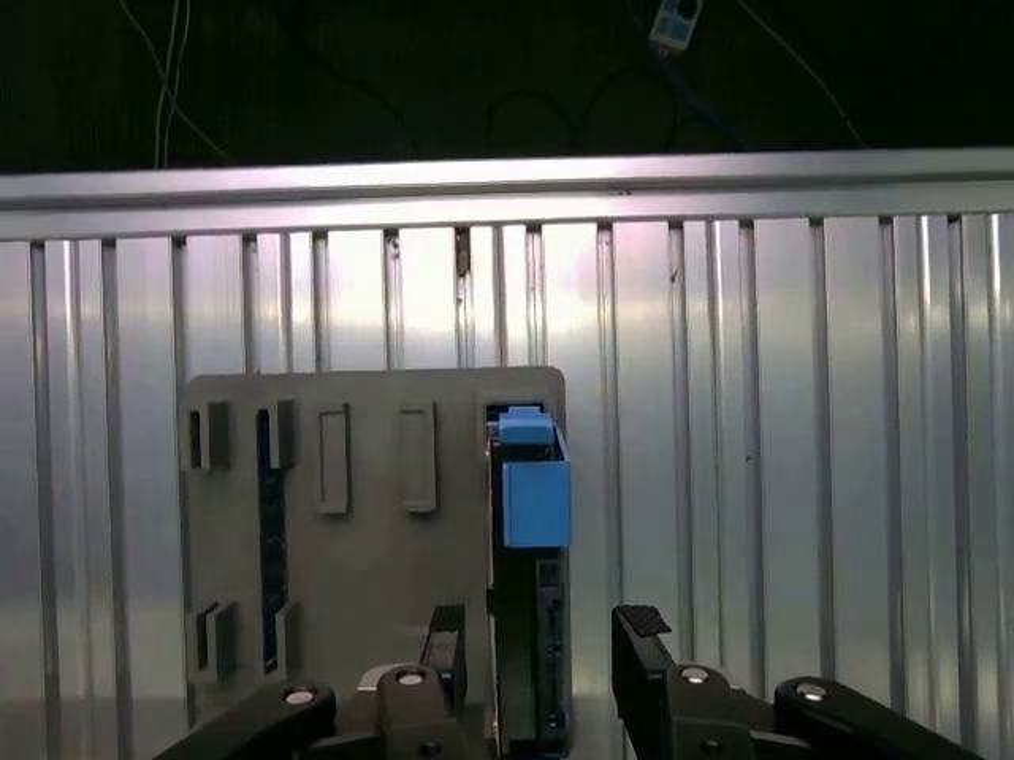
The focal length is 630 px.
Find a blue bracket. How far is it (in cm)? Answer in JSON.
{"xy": [536, 486], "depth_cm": 19.2}
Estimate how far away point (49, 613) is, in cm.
35.3
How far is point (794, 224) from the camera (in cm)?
35.3
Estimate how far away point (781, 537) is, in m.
0.354
